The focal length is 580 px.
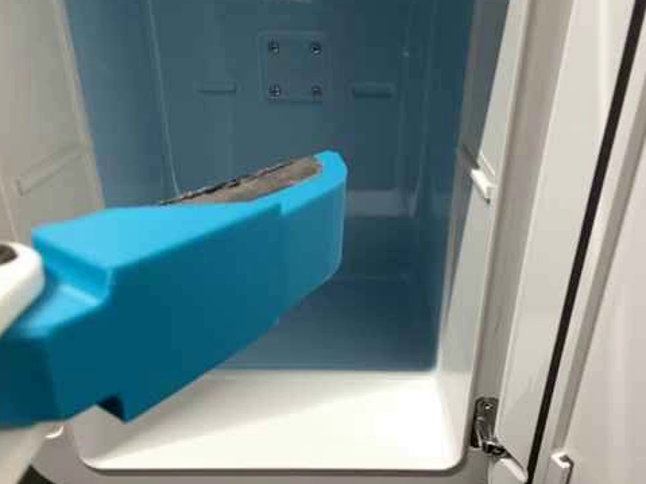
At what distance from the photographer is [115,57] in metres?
0.37

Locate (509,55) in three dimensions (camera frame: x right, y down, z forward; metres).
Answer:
(0.074, -0.074, 0.234)

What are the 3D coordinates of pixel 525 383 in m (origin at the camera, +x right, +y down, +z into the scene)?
(0.093, 0.065, 0.265)

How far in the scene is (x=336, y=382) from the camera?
38.2cm

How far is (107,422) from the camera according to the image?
33.9 centimetres

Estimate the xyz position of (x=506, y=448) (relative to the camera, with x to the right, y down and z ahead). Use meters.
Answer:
(0.091, 0.103, 0.286)

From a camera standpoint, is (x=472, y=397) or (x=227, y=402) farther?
(x=227, y=402)

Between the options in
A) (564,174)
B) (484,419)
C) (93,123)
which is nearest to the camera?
(564,174)

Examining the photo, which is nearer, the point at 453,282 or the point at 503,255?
the point at 503,255

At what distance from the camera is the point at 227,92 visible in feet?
1.44

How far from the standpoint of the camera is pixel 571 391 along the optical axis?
239 mm

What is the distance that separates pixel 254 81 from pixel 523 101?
0.25m

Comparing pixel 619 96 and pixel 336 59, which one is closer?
pixel 619 96

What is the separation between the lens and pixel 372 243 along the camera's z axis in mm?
486

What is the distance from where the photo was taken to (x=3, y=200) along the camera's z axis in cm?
25.8

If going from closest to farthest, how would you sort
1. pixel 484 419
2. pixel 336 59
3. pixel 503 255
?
pixel 503 255, pixel 484 419, pixel 336 59

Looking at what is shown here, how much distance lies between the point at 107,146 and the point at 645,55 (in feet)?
0.94

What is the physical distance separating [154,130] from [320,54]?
132mm

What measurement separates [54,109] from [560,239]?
0.787 feet

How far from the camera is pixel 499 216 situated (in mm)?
251

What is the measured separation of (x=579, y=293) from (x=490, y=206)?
0.06 m

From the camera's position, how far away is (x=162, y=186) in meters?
0.46

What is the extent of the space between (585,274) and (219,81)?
0.31 metres
